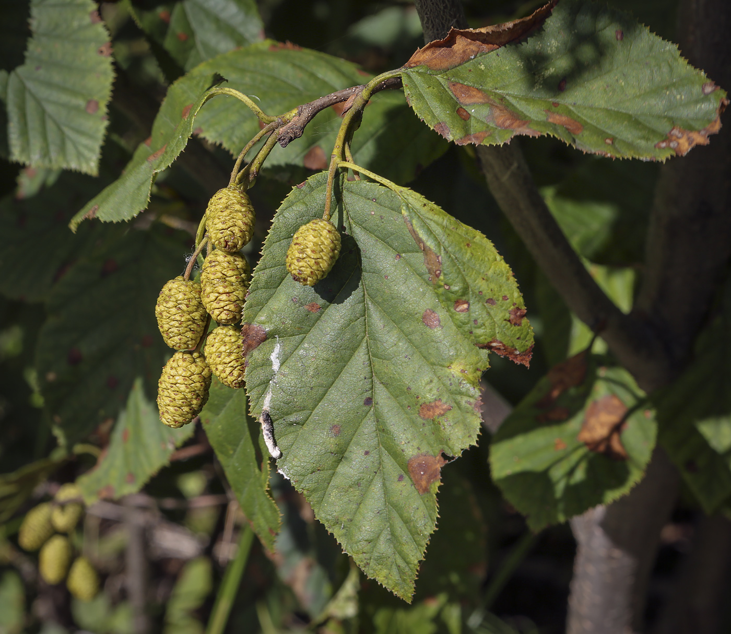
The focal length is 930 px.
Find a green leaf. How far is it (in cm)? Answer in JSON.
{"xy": [373, 365], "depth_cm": 18.6}
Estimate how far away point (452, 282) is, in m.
0.180
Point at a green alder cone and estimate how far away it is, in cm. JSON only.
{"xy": [183, 388], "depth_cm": 18.6}
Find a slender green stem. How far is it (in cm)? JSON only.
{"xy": [246, 102], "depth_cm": 18.6}
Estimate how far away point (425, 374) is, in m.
0.185
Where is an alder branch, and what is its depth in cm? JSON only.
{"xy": [327, 103], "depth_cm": 17.9}
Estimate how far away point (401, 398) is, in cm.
18.5
